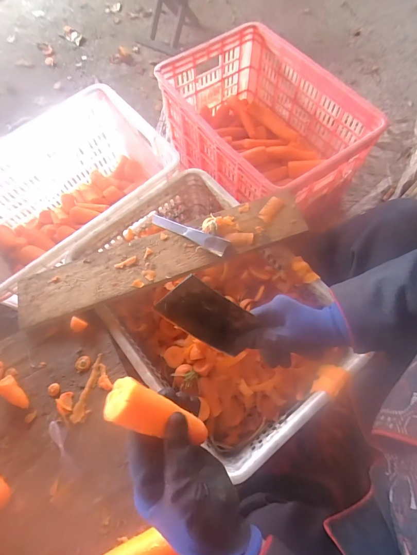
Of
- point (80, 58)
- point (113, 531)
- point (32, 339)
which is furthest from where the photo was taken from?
point (80, 58)

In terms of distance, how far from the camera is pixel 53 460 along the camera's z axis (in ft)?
1.51

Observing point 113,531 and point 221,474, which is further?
point 113,531

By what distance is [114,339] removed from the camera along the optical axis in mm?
543

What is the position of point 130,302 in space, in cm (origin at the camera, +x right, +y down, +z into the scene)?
(-16.4, 5.2, 63.5)

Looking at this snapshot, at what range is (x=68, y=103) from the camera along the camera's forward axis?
2.541 ft

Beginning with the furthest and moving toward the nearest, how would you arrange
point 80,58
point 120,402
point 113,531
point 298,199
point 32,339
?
point 80,58, point 298,199, point 32,339, point 113,531, point 120,402

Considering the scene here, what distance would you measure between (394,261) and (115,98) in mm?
724

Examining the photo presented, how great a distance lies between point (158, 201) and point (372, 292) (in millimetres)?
466

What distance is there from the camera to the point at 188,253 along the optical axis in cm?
57.2

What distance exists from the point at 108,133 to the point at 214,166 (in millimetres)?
355

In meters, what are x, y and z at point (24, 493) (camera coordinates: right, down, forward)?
(-0.270, 0.317, 0.444)

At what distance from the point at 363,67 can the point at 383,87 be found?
13.4 cm

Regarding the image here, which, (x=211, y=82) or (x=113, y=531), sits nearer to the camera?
(x=113, y=531)

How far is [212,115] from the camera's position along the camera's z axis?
1.00 meters

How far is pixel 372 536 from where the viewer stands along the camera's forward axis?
1.132 ft

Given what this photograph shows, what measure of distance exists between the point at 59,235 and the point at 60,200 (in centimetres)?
16.4

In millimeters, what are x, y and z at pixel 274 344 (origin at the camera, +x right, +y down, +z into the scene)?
(84, 86, 387)

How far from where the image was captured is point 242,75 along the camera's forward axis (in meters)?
0.97

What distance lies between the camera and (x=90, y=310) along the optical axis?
549mm

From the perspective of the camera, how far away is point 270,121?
95.6 cm

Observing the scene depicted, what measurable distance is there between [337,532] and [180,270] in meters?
0.42

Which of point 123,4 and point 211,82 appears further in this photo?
point 123,4
